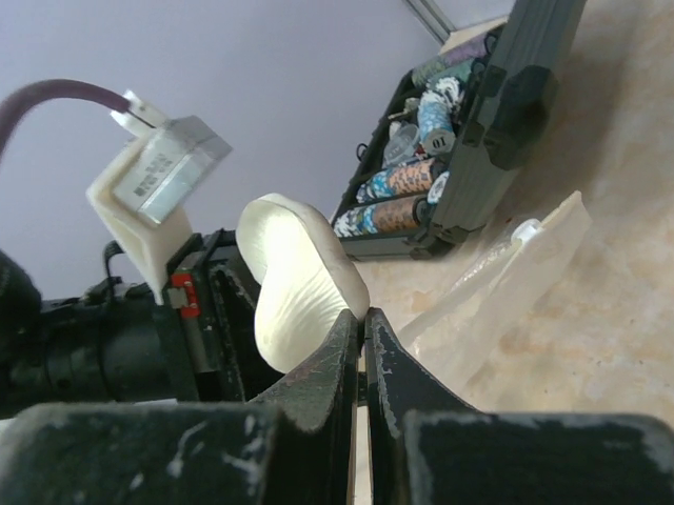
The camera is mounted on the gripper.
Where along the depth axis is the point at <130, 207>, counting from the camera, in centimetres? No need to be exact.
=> approx. 19 centimetres
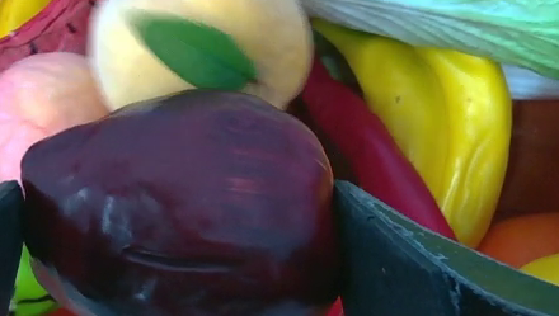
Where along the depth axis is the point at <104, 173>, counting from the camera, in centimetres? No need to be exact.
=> approx. 12 centimetres
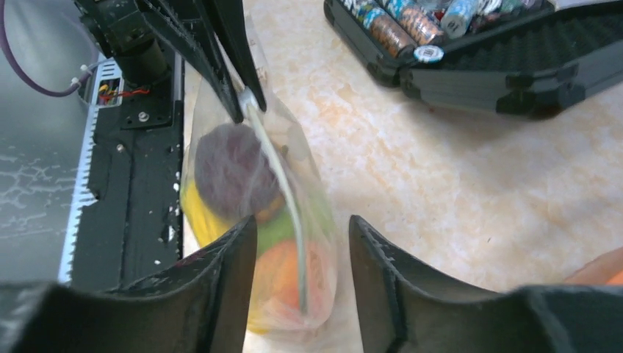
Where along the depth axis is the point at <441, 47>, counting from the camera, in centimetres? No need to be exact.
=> approx. 46 centimetres
